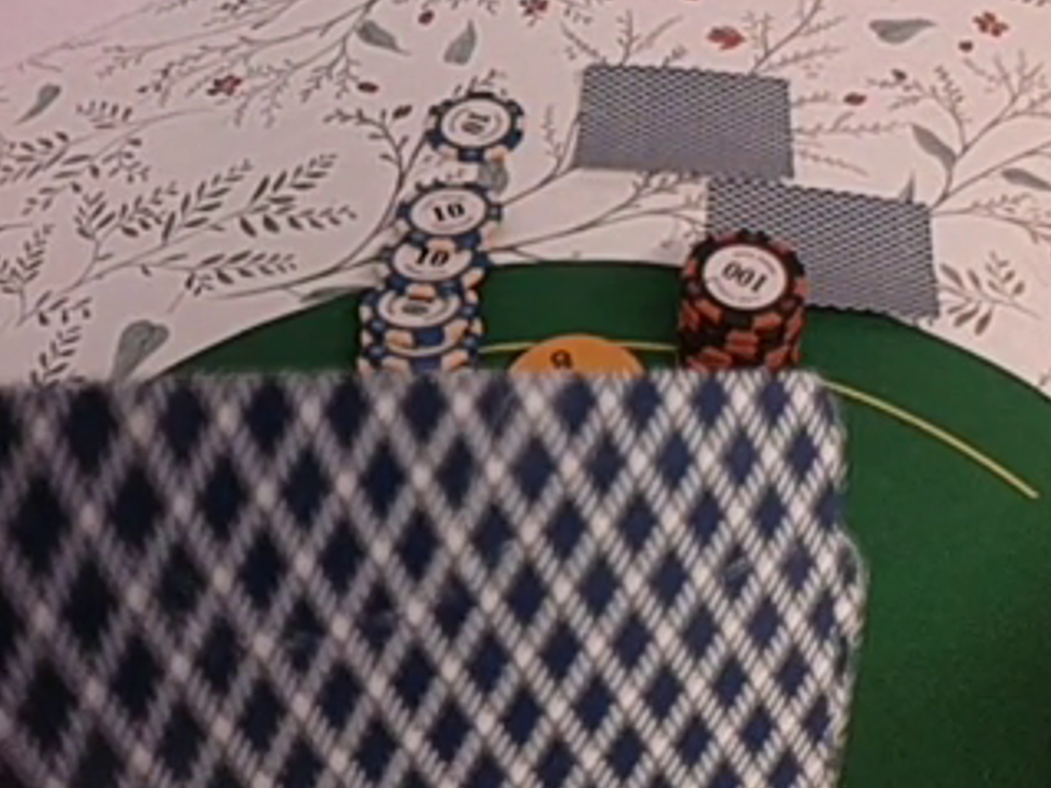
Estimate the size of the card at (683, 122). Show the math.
Actual size: about 8.3 cm
Endpoints: (582, 117), (789, 128)
Apparent size = sqrt((789 - 582)^2 + (128 - 117)^2) = 207 px
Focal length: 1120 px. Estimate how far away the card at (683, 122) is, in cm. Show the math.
Depth = focal length * actual size / apparent size = 1120 * 8.3 / 207 = 44.9 cm
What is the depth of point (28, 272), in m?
0.420
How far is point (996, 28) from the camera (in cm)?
46.3
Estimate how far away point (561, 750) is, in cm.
5.4
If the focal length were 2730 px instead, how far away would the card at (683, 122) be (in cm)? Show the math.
Depth = focal length * actual size / apparent size = 2730 * 8.3 / 207 = 109.5 cm
